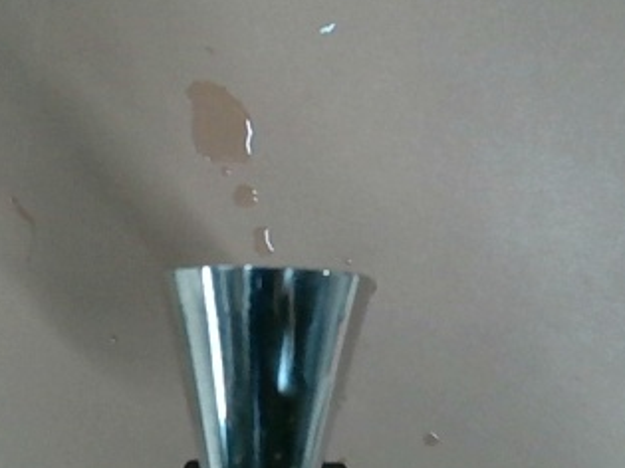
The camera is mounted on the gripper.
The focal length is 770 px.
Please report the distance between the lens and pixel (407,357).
roughly 344 millimetres
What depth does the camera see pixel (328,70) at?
roughly 296 millimetres
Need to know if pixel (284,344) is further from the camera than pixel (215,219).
no
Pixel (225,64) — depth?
roughly 295 millimetres
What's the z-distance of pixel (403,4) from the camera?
roughly 288 millimetres
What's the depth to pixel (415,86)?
roughly 299 millimetres
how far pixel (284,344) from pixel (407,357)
roughly 214 millimetres
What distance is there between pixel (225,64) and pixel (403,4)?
roughly 71 millimetres
